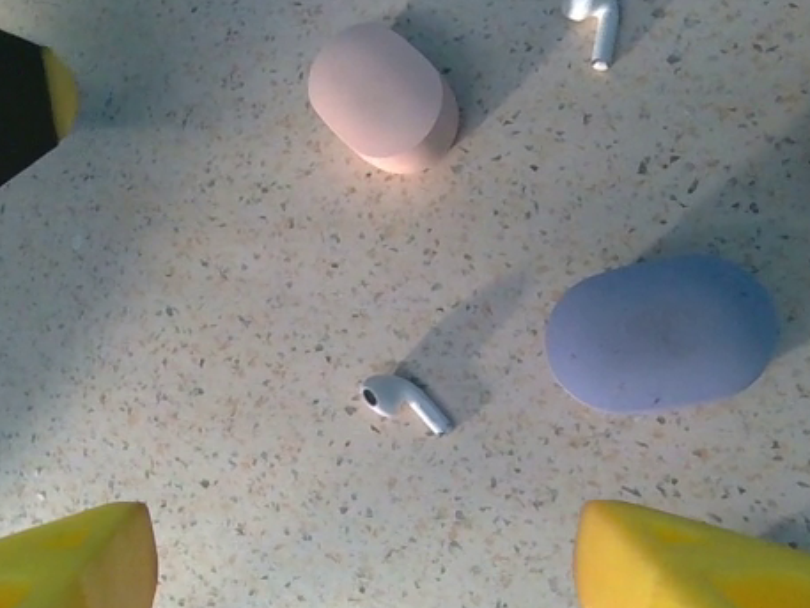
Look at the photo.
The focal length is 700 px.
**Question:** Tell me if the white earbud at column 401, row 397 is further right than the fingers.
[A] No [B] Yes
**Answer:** B

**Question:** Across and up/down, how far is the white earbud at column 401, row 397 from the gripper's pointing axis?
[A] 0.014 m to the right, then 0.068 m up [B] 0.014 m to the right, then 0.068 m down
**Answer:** B

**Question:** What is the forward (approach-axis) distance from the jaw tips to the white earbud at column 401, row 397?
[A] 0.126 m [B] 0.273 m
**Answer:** A

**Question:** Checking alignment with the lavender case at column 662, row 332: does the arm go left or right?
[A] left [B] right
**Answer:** B

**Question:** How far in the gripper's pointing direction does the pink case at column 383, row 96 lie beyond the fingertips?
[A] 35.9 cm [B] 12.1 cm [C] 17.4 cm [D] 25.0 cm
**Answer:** C

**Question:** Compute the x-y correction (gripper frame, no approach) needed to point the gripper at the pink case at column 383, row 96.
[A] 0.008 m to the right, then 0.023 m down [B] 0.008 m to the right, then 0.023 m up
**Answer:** B

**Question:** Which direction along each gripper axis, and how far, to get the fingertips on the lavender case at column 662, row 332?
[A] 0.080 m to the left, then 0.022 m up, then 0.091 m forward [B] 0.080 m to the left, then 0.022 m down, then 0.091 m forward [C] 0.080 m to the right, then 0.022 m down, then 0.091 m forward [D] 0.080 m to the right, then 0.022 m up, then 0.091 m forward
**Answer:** C

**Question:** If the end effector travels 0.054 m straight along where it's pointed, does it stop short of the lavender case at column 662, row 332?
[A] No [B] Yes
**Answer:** B

